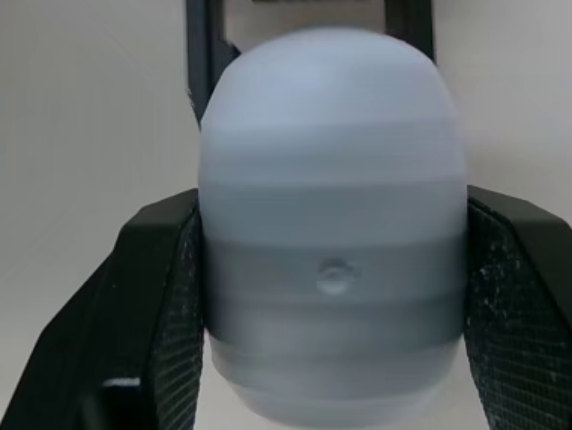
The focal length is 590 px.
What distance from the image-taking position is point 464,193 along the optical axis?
0.088 m

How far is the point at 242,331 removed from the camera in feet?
0.286

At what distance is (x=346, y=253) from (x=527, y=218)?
24 mm

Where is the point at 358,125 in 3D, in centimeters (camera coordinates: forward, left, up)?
(8.0, -1.0, 1.2)

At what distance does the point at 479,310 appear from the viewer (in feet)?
0.286

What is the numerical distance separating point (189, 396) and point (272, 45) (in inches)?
2.06

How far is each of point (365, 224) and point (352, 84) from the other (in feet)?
0.064

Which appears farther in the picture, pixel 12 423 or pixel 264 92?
pixel 264 92

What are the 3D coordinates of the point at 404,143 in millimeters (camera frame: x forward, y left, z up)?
(81, -16, 10)

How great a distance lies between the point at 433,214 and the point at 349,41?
2.8cm

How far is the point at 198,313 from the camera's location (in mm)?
87

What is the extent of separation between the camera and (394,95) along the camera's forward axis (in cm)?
8.2

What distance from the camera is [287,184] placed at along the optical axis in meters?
0.081

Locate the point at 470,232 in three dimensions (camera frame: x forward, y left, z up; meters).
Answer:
(0.088, -0.027, -0.002)

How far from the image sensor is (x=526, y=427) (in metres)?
0.073

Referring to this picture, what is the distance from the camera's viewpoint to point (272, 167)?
3.20 inches

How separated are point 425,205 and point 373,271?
0.012m

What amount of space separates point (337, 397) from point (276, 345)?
0.012m

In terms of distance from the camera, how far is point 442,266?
85mm

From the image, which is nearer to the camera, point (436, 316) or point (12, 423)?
point (12, 423)
